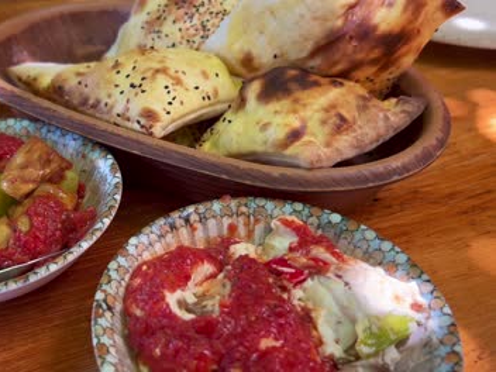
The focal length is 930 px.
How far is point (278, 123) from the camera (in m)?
0.445
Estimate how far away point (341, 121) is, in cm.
44.2
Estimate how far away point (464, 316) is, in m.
0.422
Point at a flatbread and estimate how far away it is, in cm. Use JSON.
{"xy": [138, 88], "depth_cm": 47.8}
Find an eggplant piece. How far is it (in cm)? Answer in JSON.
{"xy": [33, 168], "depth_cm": 43.9}
